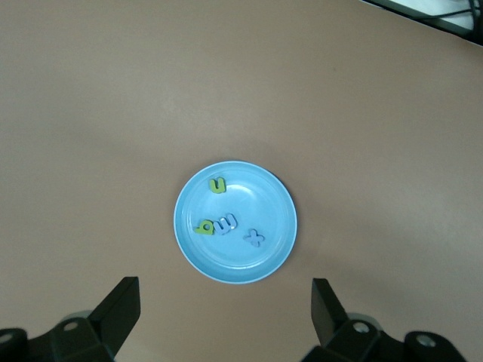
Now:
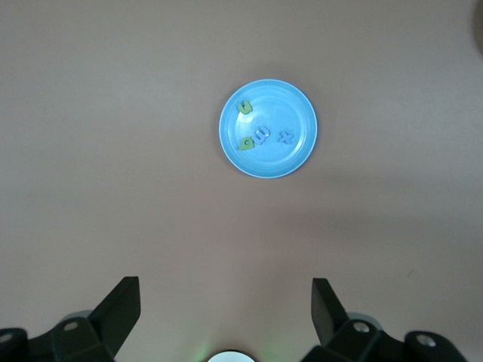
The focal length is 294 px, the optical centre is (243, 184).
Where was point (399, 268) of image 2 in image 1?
out of view
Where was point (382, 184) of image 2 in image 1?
hidden
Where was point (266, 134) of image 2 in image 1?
[231, 226]
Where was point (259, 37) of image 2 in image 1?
[262, 110]
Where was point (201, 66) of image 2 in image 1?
[183, 120]
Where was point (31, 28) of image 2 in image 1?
[12, 15]
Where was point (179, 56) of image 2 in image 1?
[163, 100]
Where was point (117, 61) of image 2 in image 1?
[92, 82]
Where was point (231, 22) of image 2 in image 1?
[234, 82]
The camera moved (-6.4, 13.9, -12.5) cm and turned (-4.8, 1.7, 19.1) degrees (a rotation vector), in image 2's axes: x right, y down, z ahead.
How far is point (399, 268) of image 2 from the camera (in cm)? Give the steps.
In image 1: out of view, so can't triangulate
Estimated depth ≈ 66.2 cm
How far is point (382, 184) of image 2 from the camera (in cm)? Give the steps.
In image 1: hidden, so can't triangulate
Estimated depth ≈ 63.1 cm
